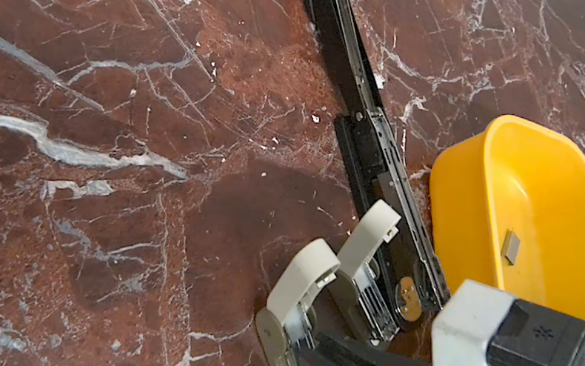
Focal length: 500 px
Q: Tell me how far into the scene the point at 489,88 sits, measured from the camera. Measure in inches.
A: ~20.4 in
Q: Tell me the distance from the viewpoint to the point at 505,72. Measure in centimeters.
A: ~54.0 cm
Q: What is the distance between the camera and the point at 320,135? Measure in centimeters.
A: ~37.0 cm
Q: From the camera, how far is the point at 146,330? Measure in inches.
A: ~10.7 in
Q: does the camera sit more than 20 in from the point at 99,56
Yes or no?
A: no
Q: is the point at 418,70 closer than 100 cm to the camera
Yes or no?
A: yes
